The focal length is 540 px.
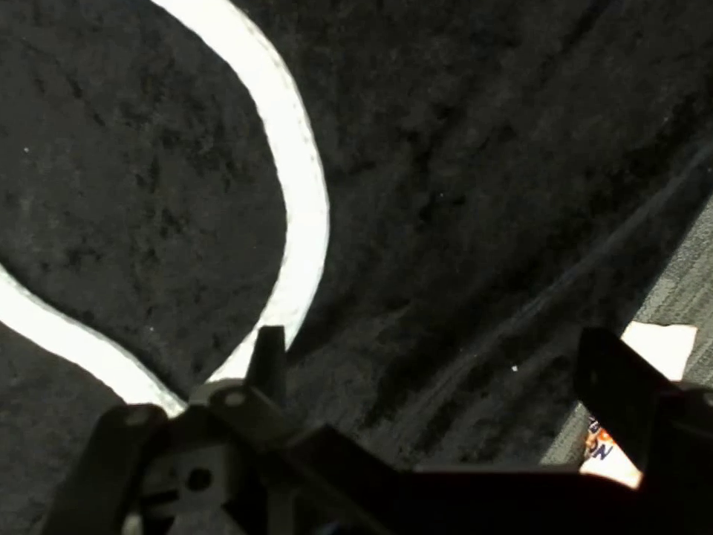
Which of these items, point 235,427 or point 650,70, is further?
point 650,70

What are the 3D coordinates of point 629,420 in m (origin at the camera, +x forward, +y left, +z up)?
(0.135, -0.066, -0.037)

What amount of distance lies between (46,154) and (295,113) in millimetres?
85

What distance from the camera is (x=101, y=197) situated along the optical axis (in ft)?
0.60

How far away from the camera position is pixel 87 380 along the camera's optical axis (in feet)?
0.67

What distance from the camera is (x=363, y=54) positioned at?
167 millimetres

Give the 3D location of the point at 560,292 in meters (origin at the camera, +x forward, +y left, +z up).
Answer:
(0.192, -0.070, -0.009)

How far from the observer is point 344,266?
19.0 cm

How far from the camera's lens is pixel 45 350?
20.0 centimetres

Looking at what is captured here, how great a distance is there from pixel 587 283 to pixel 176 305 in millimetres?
144

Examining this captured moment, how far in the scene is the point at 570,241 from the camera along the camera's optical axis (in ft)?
0.61

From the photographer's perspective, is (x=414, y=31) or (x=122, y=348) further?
(x=122, y=348)

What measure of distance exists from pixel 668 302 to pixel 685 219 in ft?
3.61

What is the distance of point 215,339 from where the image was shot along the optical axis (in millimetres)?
199

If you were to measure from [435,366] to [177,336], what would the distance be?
0.10m

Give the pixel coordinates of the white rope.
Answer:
(307, 209)

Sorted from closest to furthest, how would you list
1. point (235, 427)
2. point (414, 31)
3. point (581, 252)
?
point (235, 427)
point (414, 31)
point (581, 252)

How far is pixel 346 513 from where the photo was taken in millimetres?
78
